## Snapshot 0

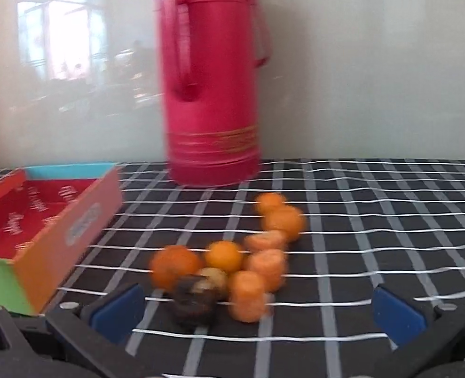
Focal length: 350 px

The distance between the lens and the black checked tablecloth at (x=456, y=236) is 13 in.
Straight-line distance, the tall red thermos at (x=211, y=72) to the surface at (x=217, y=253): 10 in.
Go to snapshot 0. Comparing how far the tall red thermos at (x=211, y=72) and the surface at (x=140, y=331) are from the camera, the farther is the tall red thermos at (x=211, y=72).
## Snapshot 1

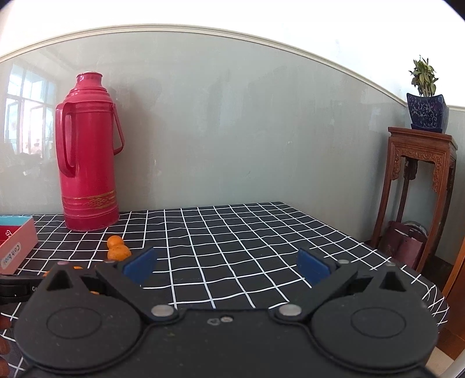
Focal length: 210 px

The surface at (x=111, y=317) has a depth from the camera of 2 in.
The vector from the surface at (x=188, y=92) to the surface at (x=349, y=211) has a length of 31 in.
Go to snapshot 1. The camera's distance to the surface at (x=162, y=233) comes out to 17 in.
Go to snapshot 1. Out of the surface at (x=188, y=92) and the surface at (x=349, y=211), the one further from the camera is the surface at (x=349, y=211).
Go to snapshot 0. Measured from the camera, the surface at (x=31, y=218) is 17 in away.
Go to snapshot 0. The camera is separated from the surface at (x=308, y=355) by 8 in.
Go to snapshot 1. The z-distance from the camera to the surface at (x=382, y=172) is 35 in.
